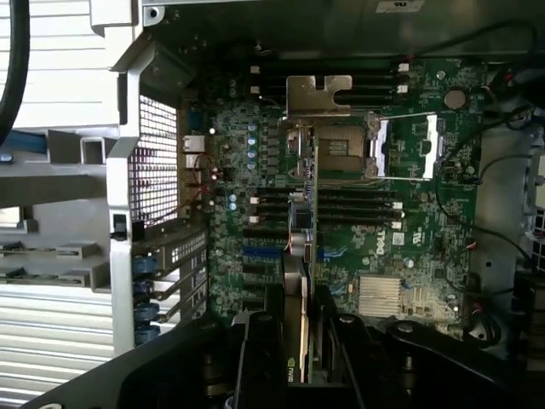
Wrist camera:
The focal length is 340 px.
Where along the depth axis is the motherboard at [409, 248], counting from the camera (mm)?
353

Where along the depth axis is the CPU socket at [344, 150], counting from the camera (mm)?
352

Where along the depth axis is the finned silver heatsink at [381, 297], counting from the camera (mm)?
358

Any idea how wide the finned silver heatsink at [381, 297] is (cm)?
4.2

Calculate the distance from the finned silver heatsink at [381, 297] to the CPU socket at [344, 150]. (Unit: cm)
16.2

